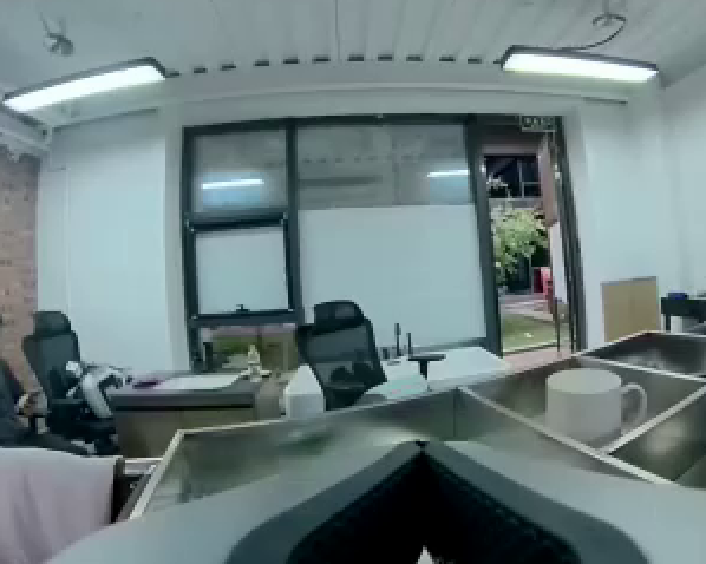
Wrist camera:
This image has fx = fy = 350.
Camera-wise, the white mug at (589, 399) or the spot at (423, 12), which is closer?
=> the white mug at (589, 399)
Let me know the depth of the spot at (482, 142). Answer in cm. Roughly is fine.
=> 324 cm
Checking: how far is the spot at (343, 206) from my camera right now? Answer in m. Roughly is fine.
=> 3.21 m
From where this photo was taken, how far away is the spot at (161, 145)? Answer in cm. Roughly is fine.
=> 282 cm
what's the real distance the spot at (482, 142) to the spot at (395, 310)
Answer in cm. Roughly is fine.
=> 189 cm
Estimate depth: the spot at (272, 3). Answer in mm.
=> 1980 mm
